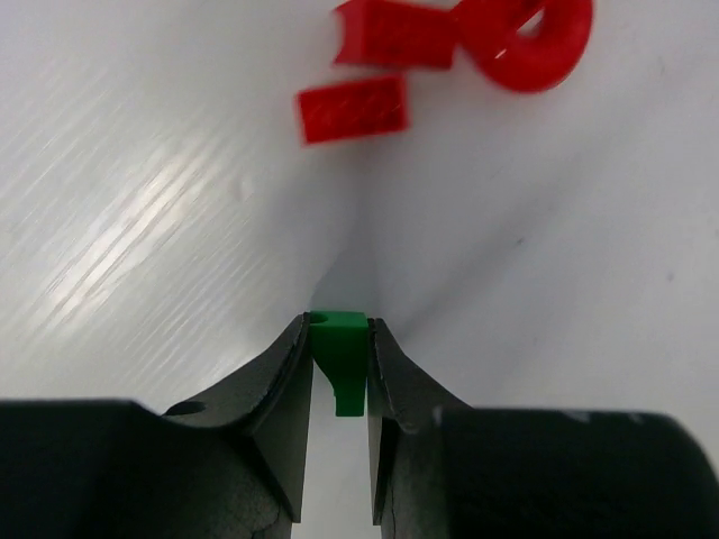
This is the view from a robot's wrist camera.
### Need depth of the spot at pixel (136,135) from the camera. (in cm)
Around 13.2 cm.

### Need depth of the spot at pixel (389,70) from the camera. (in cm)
Roughly 13.5 cm from the viewpoint.

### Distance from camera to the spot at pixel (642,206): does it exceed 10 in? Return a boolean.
false

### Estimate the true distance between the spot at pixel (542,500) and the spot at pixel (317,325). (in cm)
10.5 cm or so.

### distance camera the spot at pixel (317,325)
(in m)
It's 0.132 m away.

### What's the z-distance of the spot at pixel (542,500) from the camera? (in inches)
1.2 in or so.

